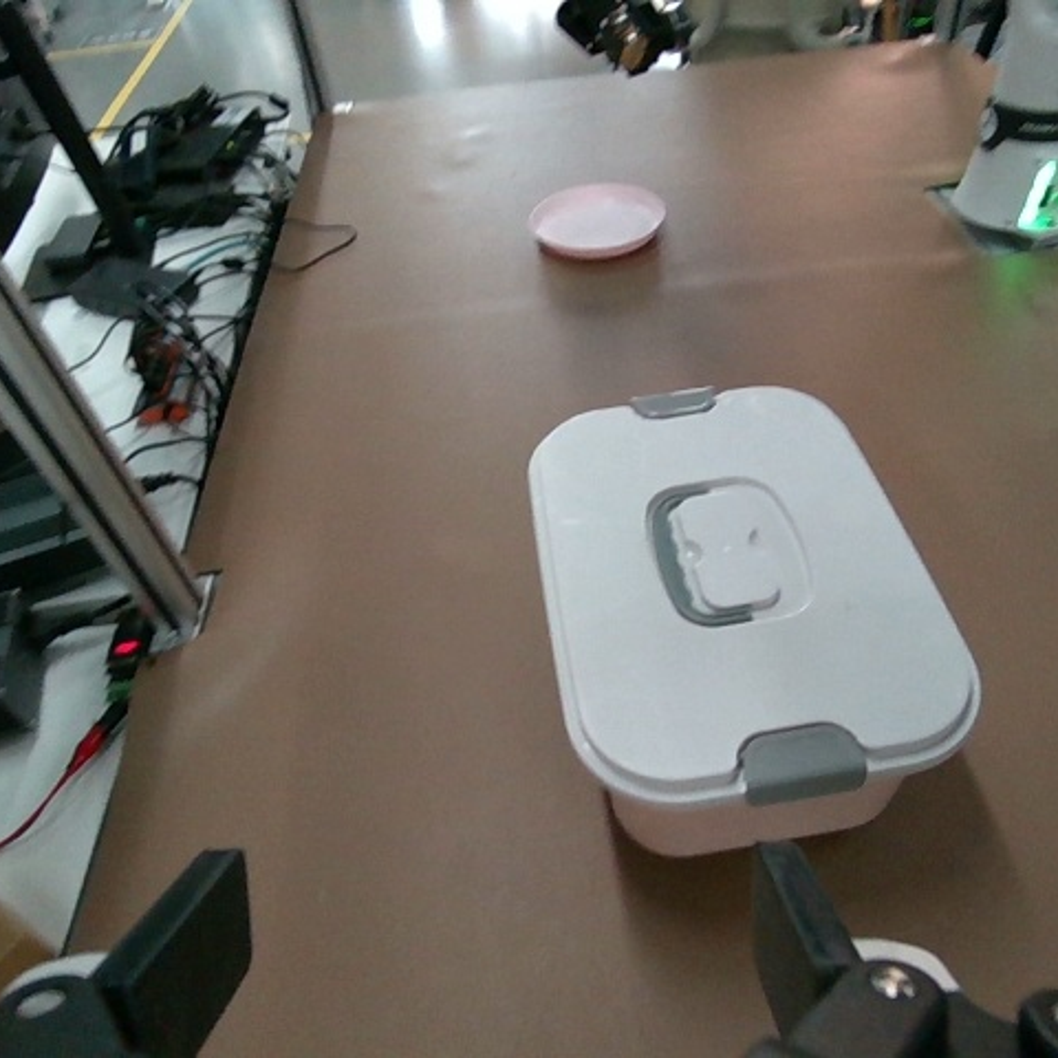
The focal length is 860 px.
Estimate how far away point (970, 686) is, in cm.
47.0
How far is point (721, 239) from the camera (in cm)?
112.8
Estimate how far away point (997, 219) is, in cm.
105.5
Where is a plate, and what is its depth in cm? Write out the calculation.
Location: (591, 221)
Endpoints: (530, 221), (662, 221)
Size in pixels = 662 − 530 = 132 px
Physical size ≈ 18.0 cm
Depth = focal length × physical size / size in pixels = 860 × 18.0 / 132 = 117.3 cm
